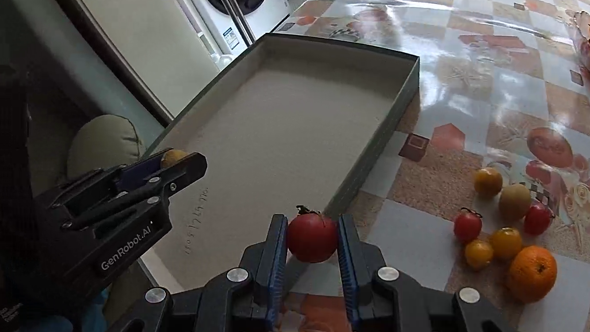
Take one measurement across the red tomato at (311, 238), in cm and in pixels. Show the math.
Actual size: about 2.1 cm
Opposite edges: (302, 261), (321, 214)
Apparent size = sqrt((321 - 302)^2 + (261 - 214)^2) = 51 px
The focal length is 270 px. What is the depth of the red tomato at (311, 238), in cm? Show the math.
Distance = focal length * actual size / apparent size = 270 * 2.1 / 51 = 11.1 cm
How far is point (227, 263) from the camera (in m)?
0.200
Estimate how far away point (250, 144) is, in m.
0.268
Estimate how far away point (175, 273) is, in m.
0.205
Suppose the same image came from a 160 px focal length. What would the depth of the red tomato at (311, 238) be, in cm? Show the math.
Distance = focal length * actual size / apparent size = 160 * 2.1 / 51 = 6.6 cm
